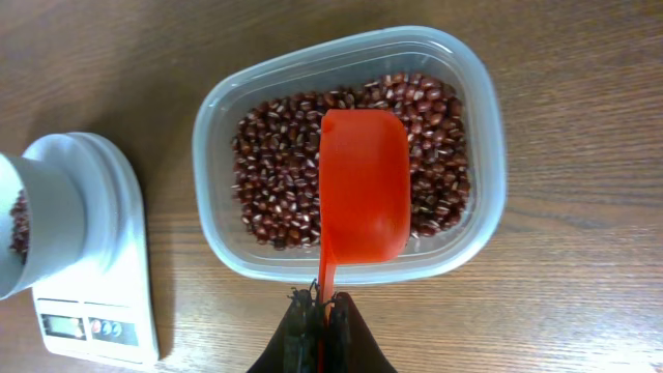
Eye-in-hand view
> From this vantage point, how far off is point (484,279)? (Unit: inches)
8.2 in
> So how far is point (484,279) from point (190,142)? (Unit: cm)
25.5 cm
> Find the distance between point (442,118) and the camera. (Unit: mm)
176 mm
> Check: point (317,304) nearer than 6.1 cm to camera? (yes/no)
no
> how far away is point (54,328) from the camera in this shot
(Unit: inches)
13.6 in
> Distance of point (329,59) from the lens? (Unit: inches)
6.7 in
